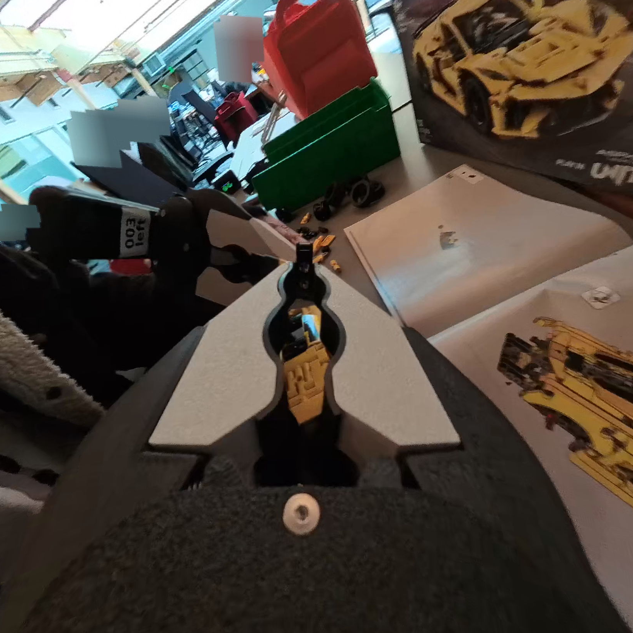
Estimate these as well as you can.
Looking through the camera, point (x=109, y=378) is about 43.0 centimeters away.
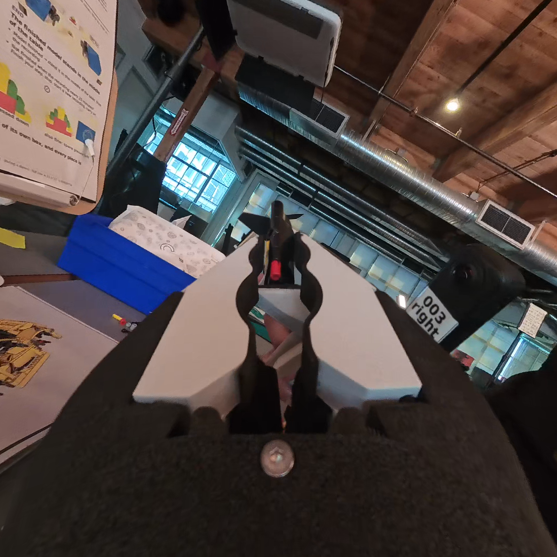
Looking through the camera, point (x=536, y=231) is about 333.2 centimeters away.
